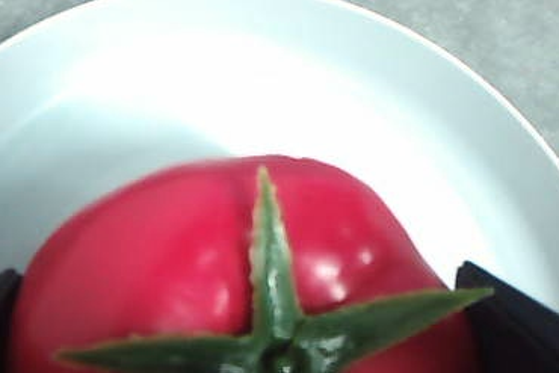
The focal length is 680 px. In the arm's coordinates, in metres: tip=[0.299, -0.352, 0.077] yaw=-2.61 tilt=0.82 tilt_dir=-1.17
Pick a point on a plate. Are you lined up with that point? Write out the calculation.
Plate: pixel (49, 104)
Where the gripper would land, going straight down: (246, 284)
Offset right in the picture ~ -0.045 m
Offset up in the picture ~ 0.052 m
Picture right, in the arm's axes = (cos(yaw), sin(yaw)) = (cos(-2.61), sin(-2.61)) = (-0.862, -0.507)
Picture up, in the arm's axes = (-sin(yaw), cos(yaw)) = (0.507, -0.862)
Move = offset right * picture right + offset up * picture up = -0.045 * (-0.862, -0.507) + 0.052 * (0.507, -0.862) = (0.065, -0.022) m
Target = tip + move = (0.299, -0.352) + (0.065, -0.022) = (0.364, -0.374) m
Distance to move = sqrt(0.065**2 + (-0.022)**2) = 0.069 m
Lined up (within 0.02 m)? 0.069 >= 0.02, so no
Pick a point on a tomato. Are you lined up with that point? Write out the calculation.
Tomato: pixel (245, 345)
Where the gripper would land, going straight down: (246, 284)
Offset right in the picture ~ -0.003 m
Offset up in the picture ~ -0.013 m
Picture right, in the arm's axes = (cos(yaw), sin(yaw)) = (cos(-2.61), sin(-2.61)) = (-0.862, -0.507)
Picture up, in the arm's axes = (-sin(yaw), cos(yaw)) = (0.507, -0.862)
Move = offset right * picture right + offset up * picture up = -0.003 * (-0.862, -0.507) + (-0.013) * (0.507, -0.862) = (-0.004, 0.013) m
Target = tip + move = (0.299, -0.352) + (-0.004, 0.013) = (0.295, -0.339) m
Distance to move = sqrt((-0.004)**2 + 0.013**2) = 0.014 m
Lined up (within 0.02 m)? 0.014 < 0.02, so yes
